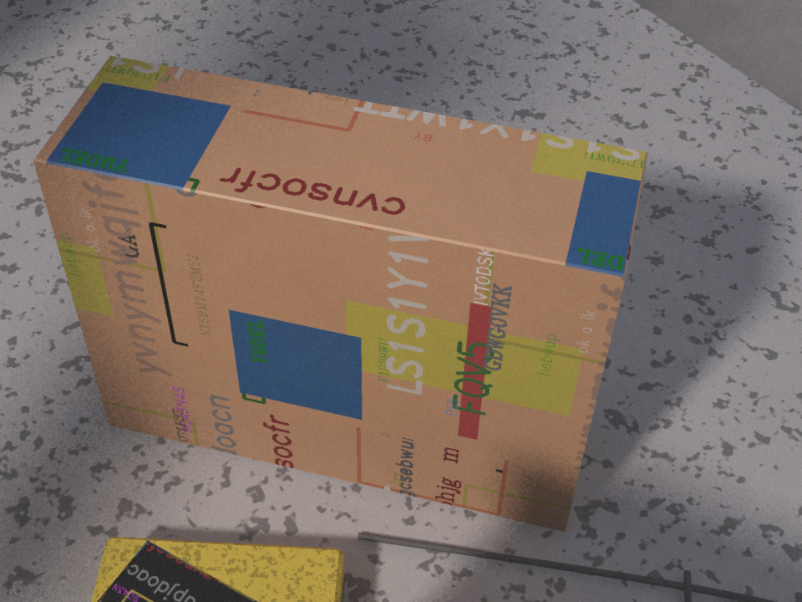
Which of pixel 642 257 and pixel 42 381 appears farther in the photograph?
pixel 642 257

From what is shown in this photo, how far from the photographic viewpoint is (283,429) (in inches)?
19.96

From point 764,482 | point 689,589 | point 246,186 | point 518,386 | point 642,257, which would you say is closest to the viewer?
point 246,186

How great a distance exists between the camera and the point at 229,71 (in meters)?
0.732

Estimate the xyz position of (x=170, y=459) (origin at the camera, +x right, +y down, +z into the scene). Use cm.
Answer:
(-10.7, 7.4, 53.2)

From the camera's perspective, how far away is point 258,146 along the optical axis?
16.85 inches

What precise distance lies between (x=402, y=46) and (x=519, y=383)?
0.373 m

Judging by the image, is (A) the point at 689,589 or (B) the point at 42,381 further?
(B) the point at 42,381

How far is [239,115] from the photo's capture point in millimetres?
440

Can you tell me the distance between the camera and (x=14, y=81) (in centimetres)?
72.1

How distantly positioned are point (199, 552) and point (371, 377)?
0.334ft

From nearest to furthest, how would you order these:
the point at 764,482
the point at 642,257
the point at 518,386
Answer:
the point at 518,386 → the point at 764,482 → the point at 642,257

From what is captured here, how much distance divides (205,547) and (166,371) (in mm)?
78

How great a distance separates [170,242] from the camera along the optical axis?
0.435 metres

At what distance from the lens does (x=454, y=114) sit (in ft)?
2.317

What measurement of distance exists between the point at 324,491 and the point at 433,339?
0.121m

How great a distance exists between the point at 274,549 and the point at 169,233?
0.457 feet

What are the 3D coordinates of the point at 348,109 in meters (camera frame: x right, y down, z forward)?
(-0.020, -0.074, 0.444)

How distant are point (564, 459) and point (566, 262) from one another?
11.2 cm

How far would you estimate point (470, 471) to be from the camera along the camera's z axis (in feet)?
1.618

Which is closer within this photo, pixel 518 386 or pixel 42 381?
pixel 518 386

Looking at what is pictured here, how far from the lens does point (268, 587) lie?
461 mm

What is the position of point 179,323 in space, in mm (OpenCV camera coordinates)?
(-91, 9, 470)
